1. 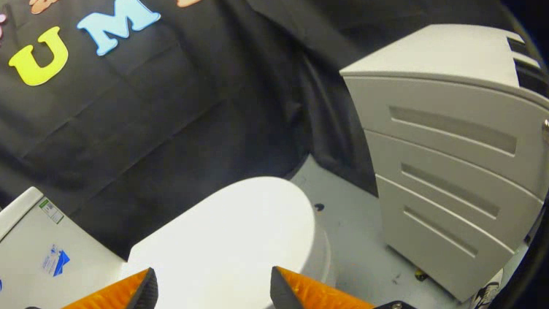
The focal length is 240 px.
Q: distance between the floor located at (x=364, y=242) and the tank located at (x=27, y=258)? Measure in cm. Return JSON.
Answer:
{"result_cm": 82.5}
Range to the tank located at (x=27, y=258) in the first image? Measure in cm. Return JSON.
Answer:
{"result_cm": 18.3}
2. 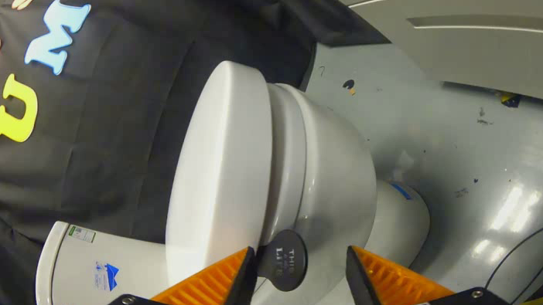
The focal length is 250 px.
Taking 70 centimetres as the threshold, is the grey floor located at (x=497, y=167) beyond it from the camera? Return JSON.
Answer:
{"result": false}
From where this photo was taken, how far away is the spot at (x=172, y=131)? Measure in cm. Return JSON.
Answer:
{"result_cm": 95.5}
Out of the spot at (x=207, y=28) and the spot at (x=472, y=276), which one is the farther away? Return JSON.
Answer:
{"result": "spot at (x=207, y=28)"}
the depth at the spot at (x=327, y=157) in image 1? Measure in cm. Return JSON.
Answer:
{"result_cm": 117.7}
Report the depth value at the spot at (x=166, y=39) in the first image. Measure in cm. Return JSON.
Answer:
{"result_cm": 88.9}
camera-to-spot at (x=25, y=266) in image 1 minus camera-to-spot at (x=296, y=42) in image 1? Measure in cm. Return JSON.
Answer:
{"result_cm": -81.5}
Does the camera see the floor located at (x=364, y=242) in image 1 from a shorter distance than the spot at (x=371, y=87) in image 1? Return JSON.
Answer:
{"result": false}
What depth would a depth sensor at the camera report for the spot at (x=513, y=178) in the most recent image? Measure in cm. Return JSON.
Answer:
{"result_cm": 27.5}
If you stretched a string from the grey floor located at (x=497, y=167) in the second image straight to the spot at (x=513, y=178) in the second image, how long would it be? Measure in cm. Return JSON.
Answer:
{"result_cm": 4.1}
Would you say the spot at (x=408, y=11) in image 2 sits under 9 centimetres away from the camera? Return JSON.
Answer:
{"result": false}
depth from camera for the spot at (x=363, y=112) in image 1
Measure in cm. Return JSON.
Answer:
{"result_cm": 38.6}
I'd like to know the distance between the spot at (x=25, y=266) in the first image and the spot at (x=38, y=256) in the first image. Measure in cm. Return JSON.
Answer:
{"result_cm": 4.1}
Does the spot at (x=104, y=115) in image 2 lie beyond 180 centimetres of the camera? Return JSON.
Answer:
{"result": false}
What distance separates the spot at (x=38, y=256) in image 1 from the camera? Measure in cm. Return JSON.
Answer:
{"result_cm": 20.9}
